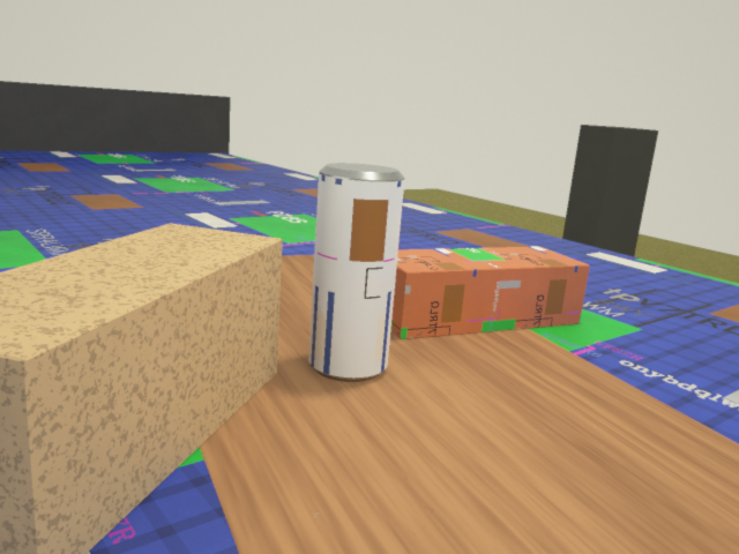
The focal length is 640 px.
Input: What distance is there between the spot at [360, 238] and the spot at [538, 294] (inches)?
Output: About 8.4in
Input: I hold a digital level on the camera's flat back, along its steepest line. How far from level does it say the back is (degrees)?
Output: About 74°
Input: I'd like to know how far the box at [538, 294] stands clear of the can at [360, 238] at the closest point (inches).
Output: About 1.7in
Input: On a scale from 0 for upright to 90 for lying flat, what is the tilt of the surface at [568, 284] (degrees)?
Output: About 0°
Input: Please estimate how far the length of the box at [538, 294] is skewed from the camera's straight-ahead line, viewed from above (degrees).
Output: About 65°
